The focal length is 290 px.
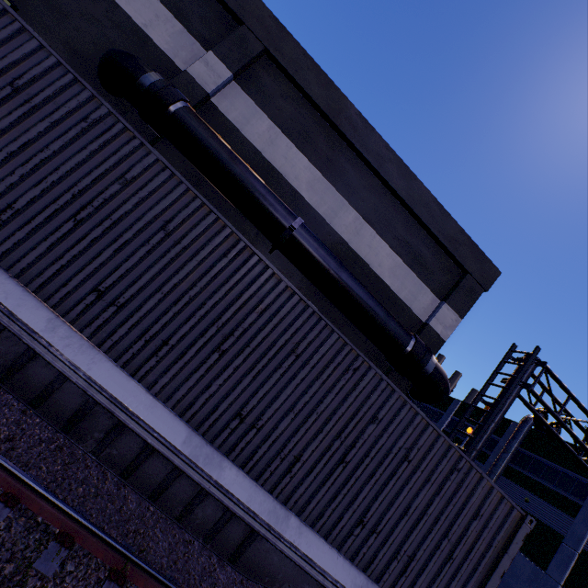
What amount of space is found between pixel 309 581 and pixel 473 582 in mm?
2895

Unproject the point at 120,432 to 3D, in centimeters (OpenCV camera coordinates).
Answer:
(-217, 173, 368)

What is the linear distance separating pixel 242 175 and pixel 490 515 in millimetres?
8672

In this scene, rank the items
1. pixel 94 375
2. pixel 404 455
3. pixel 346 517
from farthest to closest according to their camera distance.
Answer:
pixel 404 455
pixel 346 517
pixel 94 375

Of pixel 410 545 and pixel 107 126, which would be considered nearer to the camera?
pixel 107 126

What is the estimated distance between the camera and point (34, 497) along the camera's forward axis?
136 inches

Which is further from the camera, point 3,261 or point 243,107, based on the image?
point 243,107

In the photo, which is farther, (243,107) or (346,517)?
(243,107)

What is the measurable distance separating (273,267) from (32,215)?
3.12 metres

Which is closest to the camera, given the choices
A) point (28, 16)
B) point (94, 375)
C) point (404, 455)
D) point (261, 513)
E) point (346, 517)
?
point (94, 375)

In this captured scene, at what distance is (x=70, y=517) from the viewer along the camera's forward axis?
3.53 metres

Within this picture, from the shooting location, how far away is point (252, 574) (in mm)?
3982

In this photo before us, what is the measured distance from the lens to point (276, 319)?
4.31m

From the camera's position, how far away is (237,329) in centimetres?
418

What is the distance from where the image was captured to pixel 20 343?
3527mm

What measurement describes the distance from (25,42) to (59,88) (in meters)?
0.69

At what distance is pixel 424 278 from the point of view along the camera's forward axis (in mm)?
10375

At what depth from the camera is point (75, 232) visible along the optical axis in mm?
3816

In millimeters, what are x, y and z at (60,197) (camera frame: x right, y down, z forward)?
(-2998, -1243, 3770)

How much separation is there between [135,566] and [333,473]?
277 cm

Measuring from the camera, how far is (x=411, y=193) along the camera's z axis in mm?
10125

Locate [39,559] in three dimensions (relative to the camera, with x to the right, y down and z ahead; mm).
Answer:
(-2697, 2814, 3121)

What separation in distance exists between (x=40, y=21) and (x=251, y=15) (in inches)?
230
